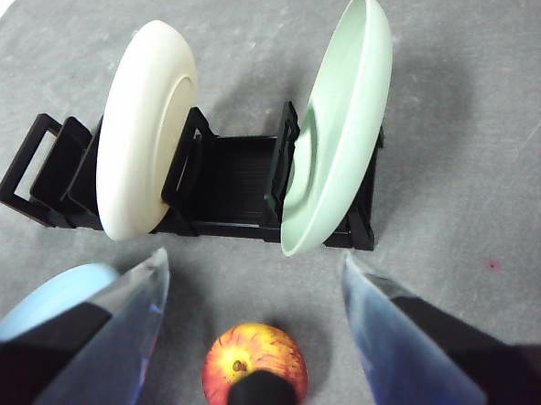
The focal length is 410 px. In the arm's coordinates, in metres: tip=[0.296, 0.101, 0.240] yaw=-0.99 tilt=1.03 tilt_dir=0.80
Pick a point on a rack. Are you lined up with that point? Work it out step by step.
Rack: pixel (231, 186)
Spot straight below the gripper: (354, 388)
Gap right in the image: about -0.103 m
Gap up in the image: about 0.199 m
Image right, in the arm's axes = (cos(yaw), sin(yaw)) = (cos(-0.99), sin(-0.99)) = (0.549, -0.836)
Image up, in the arm's axes = (-sin(yaw), cos(yaw)) = (0.836, 0.549)
Move = gap right * image right + gap up * image up = -0.103 * (0.549, -0.836) + 0.199 * (0.836, 0.549) = (0.110, 0.195) m
Goal = tip + move = (0.296, 0.101) + (0.110, 0.195) = (0.406, 0.296) m
Length of the move = sqrt(0.110^2 + 0.195^2) = 0.224 m
Lined up (within 0.02 m)? 0.224 >= 0.02, so no
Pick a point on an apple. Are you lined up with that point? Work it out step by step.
Apple: pixel (255, 358)
Spot straight below the gripper: (354, 388)
Gap right in the image: about -0.056 m
Gap up in the image: about 0.011 m
Image right, in the arm's axes = (cos(yaw), sin(yaw)) = (cos(-0.99), sin(-0.99)) = (0.549, -0.836)
Image up, in the arm's axes = (-sin(yaw), cos(yaw)) = (0.836, 0.549)
Move = gap right * image right + gap up * image up = -0.056 * (0.549, -0.836) + 0.011 * (0.836, 0.549) = (-0.022, 0.053) m
Goal = tip + move = (0.296, 0.101) + (-0.022, 0.053) = (0.274, 0.154) m
Length of the move = sqrt((-0.022)^2 + 0.053^2) = 0.057 m
Lined up (within 0.02 m)? 0.057 >= 0.02, so no
